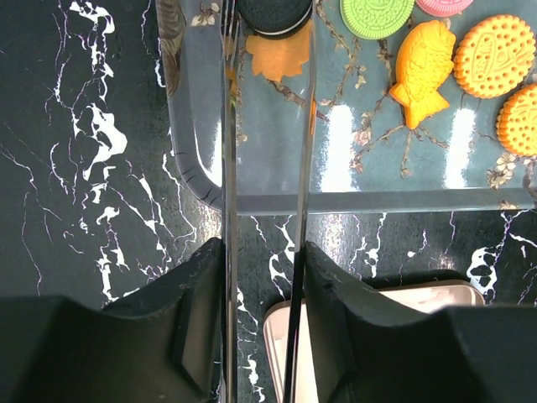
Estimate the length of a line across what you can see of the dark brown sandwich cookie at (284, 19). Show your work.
True span ≈ 3.9 cm
Edges: (242, 19), (308, 19)
Span in the image = 308 - 242 = 66 px
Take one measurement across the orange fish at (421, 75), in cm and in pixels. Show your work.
True span ≈ 6.4 cm
Edges: (415, 127), (429, 21)
Span in the image = sqrt((429 - 415)^2 + (127 - 21)^2) = 107 px
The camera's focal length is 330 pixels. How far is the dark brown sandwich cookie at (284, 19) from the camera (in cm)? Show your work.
Distance = focal length * true span / span in the image = 330 * 3.9 / 66 = 19.5 cm
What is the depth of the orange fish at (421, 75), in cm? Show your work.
Distance = focal length * true span / span in the image = 330 * 6.4 / 107 = 19.7 cm
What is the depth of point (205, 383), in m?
0.102
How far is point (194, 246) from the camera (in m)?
0.268
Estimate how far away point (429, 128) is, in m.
0.229
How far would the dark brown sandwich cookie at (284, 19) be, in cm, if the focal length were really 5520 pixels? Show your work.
Distance = focal length * true span / span in the image = 5520 * 3.9 / 66 = 326.2 cm
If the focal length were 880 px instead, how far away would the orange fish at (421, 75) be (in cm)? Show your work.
Distance = focal length * true span / span in the image = 880 * 6.4 / 107 = 52.6 cm
